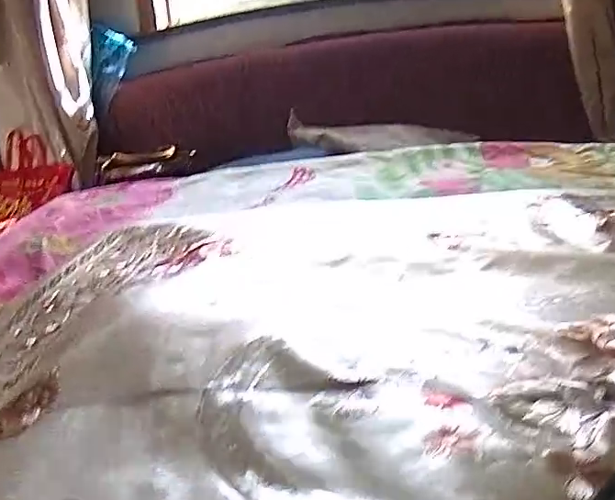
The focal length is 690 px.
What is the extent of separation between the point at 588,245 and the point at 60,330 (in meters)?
0.517

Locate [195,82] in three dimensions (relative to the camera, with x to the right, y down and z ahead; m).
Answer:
(-0.380, -0.578, 2.282)

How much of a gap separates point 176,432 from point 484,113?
1.976m

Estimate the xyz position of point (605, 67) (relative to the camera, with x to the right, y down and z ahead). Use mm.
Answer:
(949, -655, 2110)

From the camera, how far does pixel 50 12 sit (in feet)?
7.207

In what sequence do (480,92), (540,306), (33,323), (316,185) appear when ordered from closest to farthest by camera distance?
(540,306) → (33,323) → (316,185) → (480,92)

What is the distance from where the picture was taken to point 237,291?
601mm

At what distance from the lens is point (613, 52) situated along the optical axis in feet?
6.917

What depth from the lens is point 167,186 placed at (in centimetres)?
132.0

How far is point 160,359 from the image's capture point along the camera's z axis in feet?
1.593

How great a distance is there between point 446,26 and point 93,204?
1.429 meters

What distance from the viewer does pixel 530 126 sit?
217.2 cm

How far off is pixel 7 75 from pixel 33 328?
1.906 m

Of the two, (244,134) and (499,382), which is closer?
(499,382)

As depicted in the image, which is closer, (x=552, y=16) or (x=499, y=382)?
(x=499, y=382)

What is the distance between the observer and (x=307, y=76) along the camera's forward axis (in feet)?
7.340

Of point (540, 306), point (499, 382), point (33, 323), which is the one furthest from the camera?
point (33, 323)

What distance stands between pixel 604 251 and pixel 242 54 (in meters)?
1.893

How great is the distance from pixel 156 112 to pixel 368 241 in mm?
1745

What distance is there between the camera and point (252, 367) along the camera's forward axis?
0.454 meters

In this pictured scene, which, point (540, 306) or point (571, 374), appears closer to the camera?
point (571, 374)

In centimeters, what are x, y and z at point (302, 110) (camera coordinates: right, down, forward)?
(-2.4, -46.1, 225.1)

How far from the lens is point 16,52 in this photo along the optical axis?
2.202 meters
